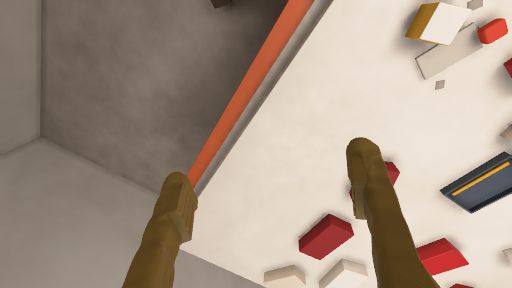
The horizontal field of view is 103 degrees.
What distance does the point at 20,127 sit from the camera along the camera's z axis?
1.617 metres

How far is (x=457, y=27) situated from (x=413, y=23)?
0.072 m

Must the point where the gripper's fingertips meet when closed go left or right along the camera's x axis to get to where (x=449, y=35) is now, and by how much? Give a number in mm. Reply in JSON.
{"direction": "right", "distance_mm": 355}

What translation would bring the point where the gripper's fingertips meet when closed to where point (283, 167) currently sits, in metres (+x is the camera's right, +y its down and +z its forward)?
(0.082, 0.056, 0.522)

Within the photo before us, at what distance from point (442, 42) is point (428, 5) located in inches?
2.93

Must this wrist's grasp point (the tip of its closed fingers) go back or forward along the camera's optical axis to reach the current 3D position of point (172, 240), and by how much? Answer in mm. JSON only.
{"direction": "back", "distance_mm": 36}

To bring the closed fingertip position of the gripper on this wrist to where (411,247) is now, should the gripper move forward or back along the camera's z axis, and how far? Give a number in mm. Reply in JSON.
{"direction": "back", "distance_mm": 75}

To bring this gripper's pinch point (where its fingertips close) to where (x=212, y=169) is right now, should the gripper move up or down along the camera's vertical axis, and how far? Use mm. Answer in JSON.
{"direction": "down", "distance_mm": 76}

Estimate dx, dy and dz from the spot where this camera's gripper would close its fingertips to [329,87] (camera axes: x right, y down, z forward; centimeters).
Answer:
(17.8, -16.2, 37.8)

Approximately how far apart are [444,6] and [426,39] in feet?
0.173

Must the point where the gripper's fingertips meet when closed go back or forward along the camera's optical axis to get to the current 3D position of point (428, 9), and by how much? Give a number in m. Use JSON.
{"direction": "forward", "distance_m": 0.248}

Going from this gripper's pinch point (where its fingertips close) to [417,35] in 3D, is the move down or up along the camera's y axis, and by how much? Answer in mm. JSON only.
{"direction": "up", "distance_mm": 231}

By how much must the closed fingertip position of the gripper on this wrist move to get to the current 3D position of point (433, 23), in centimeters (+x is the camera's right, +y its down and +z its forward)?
(32.0, -24.1, 24.0)

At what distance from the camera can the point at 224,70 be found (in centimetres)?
135.5

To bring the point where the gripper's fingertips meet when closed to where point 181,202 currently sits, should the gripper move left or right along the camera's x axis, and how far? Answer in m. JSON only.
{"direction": "left", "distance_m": 0.047}

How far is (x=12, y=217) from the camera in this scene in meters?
1.378

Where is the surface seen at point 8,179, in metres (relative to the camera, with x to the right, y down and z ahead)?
(-1.836, 0.263, 1.509)

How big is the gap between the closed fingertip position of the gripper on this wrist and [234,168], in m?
0.557

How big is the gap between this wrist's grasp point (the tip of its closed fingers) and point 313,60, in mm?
433

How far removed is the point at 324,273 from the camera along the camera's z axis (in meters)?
0.939
